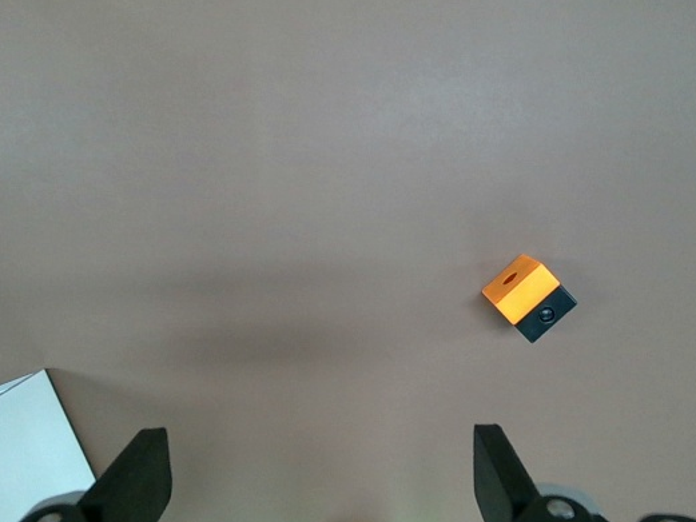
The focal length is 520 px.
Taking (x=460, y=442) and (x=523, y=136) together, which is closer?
(x=523, y=136)

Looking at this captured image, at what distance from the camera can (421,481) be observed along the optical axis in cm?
71.2

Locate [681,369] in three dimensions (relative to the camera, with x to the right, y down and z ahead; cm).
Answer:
(44.0, 14.3, 67.3)

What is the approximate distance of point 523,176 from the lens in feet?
2.086

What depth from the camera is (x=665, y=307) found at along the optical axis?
659mm

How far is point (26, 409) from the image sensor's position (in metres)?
0.637

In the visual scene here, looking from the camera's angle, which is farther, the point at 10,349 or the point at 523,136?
the point at 10,349

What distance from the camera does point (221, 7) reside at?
611 millimetres

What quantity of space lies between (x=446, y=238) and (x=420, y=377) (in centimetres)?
18.7

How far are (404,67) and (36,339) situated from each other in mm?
593

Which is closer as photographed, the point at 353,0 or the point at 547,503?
the point at 547,503

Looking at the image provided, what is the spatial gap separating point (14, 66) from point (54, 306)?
12.03 inches

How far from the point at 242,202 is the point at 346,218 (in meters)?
0.133

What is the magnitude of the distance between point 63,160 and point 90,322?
211 millimetres

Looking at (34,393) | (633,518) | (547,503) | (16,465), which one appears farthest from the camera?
(633,518)

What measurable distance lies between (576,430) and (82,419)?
26.26 inches

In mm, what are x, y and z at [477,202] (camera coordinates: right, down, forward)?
(162, -74, 643)

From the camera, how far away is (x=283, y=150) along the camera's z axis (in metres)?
0.639

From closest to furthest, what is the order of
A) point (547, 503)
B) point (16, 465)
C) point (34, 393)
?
point (547, 503), point (16, 465), point (34, 393)

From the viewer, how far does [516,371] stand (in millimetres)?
680

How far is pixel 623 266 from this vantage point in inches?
25.65

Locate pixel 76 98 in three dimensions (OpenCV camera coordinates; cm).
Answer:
(-33.6, -20.2, 63.5)

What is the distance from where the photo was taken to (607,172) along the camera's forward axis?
2.073 feet
